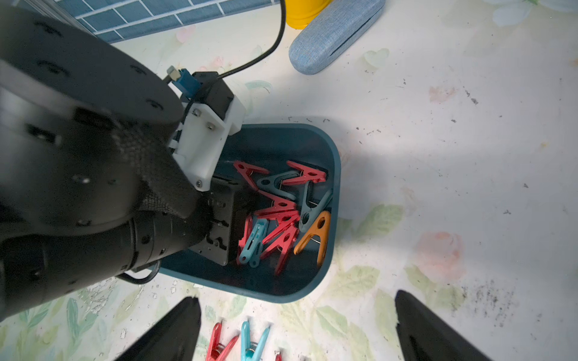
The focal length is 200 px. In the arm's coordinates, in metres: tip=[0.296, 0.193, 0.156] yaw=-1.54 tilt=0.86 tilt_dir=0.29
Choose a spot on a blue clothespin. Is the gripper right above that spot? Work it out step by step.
Blue clothespin: at (251, 251)
Where the gripper would land: (331, 283)
Gap right in the image ≈ -0.085 m
Gap up in the image ≈ 0.031 m
Image right, in the arm's axes = (cos(yaw), sin(yaw)) = (cos(-1.54), sin(-1.54)) = (0.031, -1.000)
Image up, in the arm's axes = (-sin(yaw), cos(yaw)) = (1.000, 0.031)
Move = gap right * image right + gap up * image up = -0.085 * (0.031, -1.000) + 0.031 * (1.000, 0.031) = (0.028, 0.086) m
Target = tip + move = (0.296, 0.193) + (0.028, 0.086) = (0.324, 0.279) m
Length of the move = sqrt(0.028^2 + 0.086^2) = 0.090 m
Lined up (within 0.02 m)? 0.090 >= 0.02, so no
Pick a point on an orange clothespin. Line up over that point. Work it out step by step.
Orange clothespin: at (320, 228)
Where the gripper would land: (331, 283)
Gap right in the image ≈ -0.006 m
Gap up in the image ≈ 0.053 m
Image right, in the arm's axes = (cos(yaw), sin(yaw)) = (cos(-1.54), sin(-1.54)) = (0.031, -1.000)
Image up, in the arm's axes = (-sin(yaw), cos(yaw)) = (1.000, 0.031)
Move = gap right * image right + gap up * image up = -0.006 * (0.031, -1.000) + 0.053 * (1.000, 0.031) = (0.053, 0.008) m
Target = tip + move = (0.296, 0.193) + (0.053, 0.008) = (0.349, 0.201) m
Length of the move = sqrt(0.053^2 + 0.008^2) = 0.054 m
Lined up before moving (within 0.02 m)? 0.054 >= 0.02, so no
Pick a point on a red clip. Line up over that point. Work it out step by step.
Red clip: at (312, 174)
Where the gripper would land: (331, 283)
Gap right in the image ≈ -0.014 m
Gap up in the image ≈ 0.119 m
Image right, in the arm's axes = (cos(yaw), sin(yaw)) = (cos(-1.54), sin(-1.54)) = (0.031, -1.000)
Image up, in the arm's axes = (-sin(yaw), cos(yaw)) = (1.000, 0.031)
Move = gap right * image right + gap up * image up = -0.014 * (0.031, -1.000) + 0.119 * (1.000, 0.031) = (0.119, 0.018) m
Target = tip + move = (0.296, 0.193) + (0.119, 0.018) = (0.415, 0.211) m
Length of the move = sqrt(0.119^2 + 0.018^2) = 0.120 m
Lined up before moving (within 0.02 m)? 0.120 >= 0.02, so no
